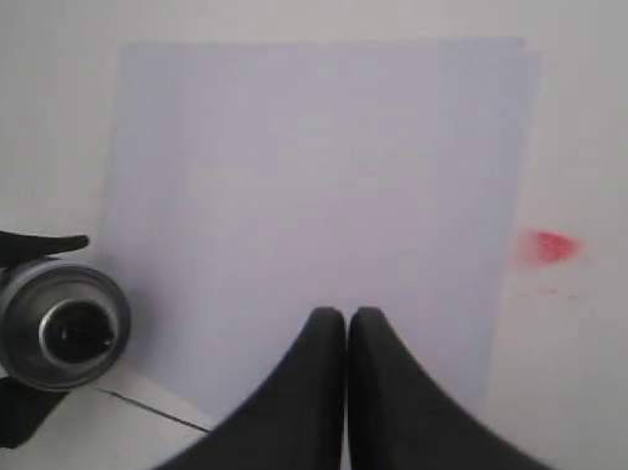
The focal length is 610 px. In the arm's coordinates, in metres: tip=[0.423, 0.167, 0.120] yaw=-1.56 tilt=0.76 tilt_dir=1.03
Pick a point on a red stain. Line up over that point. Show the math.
Red stain: pixel (547, 246)
Where the gripper would land: (567, 312)
Gap right in the picture ≈ -0.008 m
Gap up in the picture ≈ 0.024 m
Picture right, in the arm's axes = (cos(yaw), sin(yaw)) = (cos(-1.56), sin(-1.56)) = (0.011, -1.000)
Picture up, in the arm's axes = (-sin(yaw), cos(yaw)) = (1.000, 0.011)
Move = gap right × picture right + gap up × picture up = -0.008 × (0.011, -1.000) + 0.024 × (1.000, 0.011) = (0.024, 0.008) m
Target = tip + move = (0.423, 0.167) + (0.024, 0.008) = (0.447, 0.175) m
Distance to move = √(0.024² + 0.008²) = 0.025 m
Lined up already (within 0.02 m)? 0.025 ≥ 0.02, so no
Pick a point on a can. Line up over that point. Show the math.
Can: pixel (11, 311)
Where the gripper would land: (567, 312)
Gap right in the picture ≈ -0.227 m
Gap up in the picture ≈ -0.013 m
Picture right, in the arm's axes = (cos(yaw), sin(yaw)) = (cos(-1.56), sin(-1.56)) = (0.011, -1.000)
Picture up, in the arm's axes = (-sin(yaw), cos(yaw)) = (1.000, 0.011)
Move = gap right × picture right + gap up × picture up = -0.227 × (0.011, -1.000) + (-0.013) × (1.000, 0.011) = (-0.015, 0.227) m
Target = tip + move = (0.423, 0.167) + (-0.015, 0.227) = (0.408, 0.394) m
Distance to move = √((-0.015)² + 0.227²) = 0.227 m
Lined up already (within 0.02 m)? 0.227 ≥ 0.02, so no
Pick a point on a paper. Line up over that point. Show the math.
Paper: pixel (312, 175)
Where the gripper would land: (567, 312)
Gap right in the picture ≈ -0.126 m
Gap up in the picture ≈ 0.054 m
Picture right, in the arm's axes = (cos(yaw), sin(yaw)) = (cos(-1.56), sin(-1.56)) = (0.011, -1.000)
Picture up, in the arm's axes = (-sin(yaw), cos(yaw)) = (1.000, 0.011)
Move = gap right × picture right + gap up × picture up = -0.126 × (0.011, -1.000) + 0.054 × (1.000, 0.011) = (0.053, 0.127) m
Target = tip + move = (0.423, 0.167) + (0.053, 0.127) = (0.476, 0.294) m
Distance to move = √(0.053² + 0.127²) = 0.138 m
Lined up already (within 0.02 m)? 0.138 ≥ 0.02, so no
